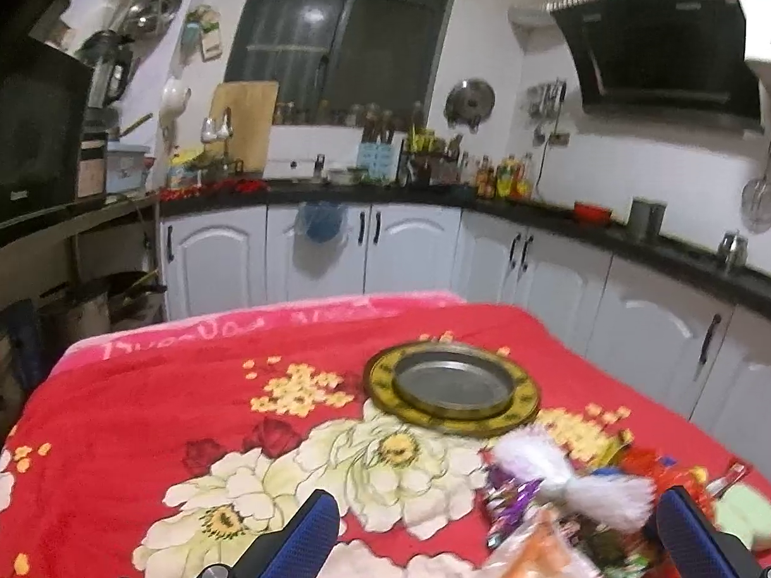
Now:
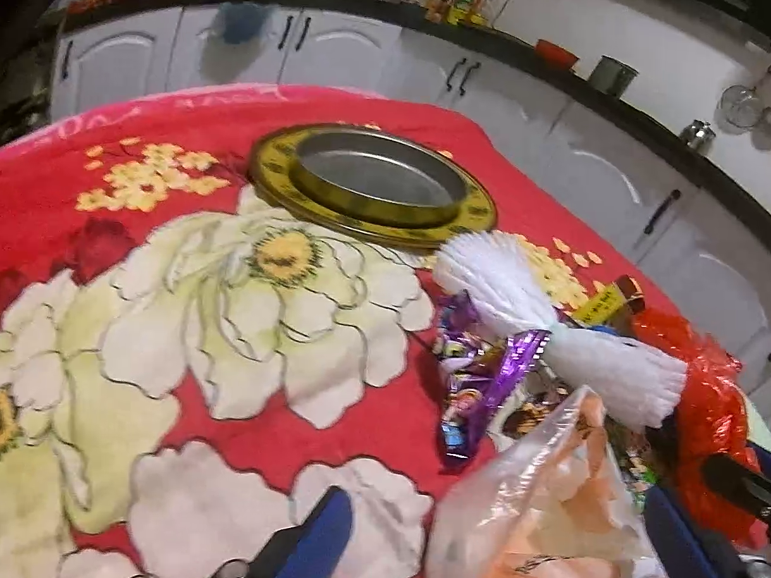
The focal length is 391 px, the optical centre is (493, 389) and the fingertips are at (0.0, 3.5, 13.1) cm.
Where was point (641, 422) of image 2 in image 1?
[629, 527]
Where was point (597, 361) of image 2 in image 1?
[589, 495]
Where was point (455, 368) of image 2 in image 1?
[496, 505]
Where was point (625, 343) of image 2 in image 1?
[604, 480]
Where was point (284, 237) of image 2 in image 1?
[396, 436]
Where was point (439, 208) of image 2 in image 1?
[496, 404]
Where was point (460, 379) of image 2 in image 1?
[498, 512]
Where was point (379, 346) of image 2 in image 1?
[456, 497]
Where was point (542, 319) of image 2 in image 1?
[559, 475]
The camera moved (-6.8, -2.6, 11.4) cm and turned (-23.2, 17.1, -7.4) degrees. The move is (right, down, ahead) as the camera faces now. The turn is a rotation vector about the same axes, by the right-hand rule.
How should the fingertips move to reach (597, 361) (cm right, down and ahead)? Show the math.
Match in image 1: (589, 495)
Lens distortion: small
Without the rotation = (589, 495) rotated by (23.2, -17.1, 7.4) degrees = (465, 336)
Disparity in x = 465 - 597 = -132 px
Pixels from centre = 465 - 493 = -28 px
Depth = (focal length * move right - pixels from centre * move ahead) / disparity = (391 * (-6.8) - (-28) * 11.4) / (-132) = (-2658.8 - (-319.2)) / (-132) = -2339.6 / (-132) = 17.7 cm
Right of the camera: about 4.9 cm
Down from the camera: about -1.3 cm
Offset = (right, down, depth) - fingertips = (4.9, -1.3, 17.7) - (0.0, 3.5, 13.1) = (4.9, -4.8, 4.6) cm
Would closing now pinch that exact spot? no
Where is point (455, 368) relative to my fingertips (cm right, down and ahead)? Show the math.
Match in image 1: (496, 505)
Lens distortion: small
Without the rotation = (496, 505) rotated by (23.2, -17.1, 7.4) degrees = (372, 336)
Disparity in x = 372 - 455 = -83 px
Pixels from centre = 372 - 493 = -121 px
Depth = (focal length * move right - pixels from centre * move ahead) / disparity = (391 * (-6.8) - (-121) * 11.4) / (-83) = (-2658.8 - (-1379.4)) / (-83) = -1279.4 / (-83) = 15.4 cm
Right of the camera = (x - centre x) * depth / focal length = (455 - 493) * 15.4 / 391 = -1.5 cm
Down from the camera = (y - centre y) * depth / focal length = (368 - 389) * 15.4 / 391 = -0.8 cm
Offset = (right, down, depth) - fingertips = (-1.5, -0.8, 15.4) - (0.0, 3.5, 13.1) = (-1.5, -4.3, 2.3) cm
Would closing now pinch that exact spot? no
